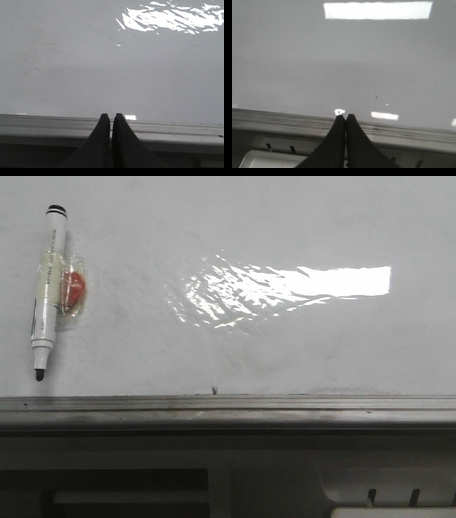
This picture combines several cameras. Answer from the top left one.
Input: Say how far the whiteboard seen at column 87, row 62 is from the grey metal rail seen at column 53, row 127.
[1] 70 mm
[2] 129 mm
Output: 1
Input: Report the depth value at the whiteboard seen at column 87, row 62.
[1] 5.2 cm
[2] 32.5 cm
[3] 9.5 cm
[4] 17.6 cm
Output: 4
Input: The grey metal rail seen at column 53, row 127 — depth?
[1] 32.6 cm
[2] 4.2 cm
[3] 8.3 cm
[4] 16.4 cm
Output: 4
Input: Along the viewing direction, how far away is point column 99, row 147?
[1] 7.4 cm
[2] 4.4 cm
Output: 1
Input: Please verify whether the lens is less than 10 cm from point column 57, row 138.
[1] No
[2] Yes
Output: 1
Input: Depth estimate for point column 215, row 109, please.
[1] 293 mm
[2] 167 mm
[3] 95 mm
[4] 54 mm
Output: 2
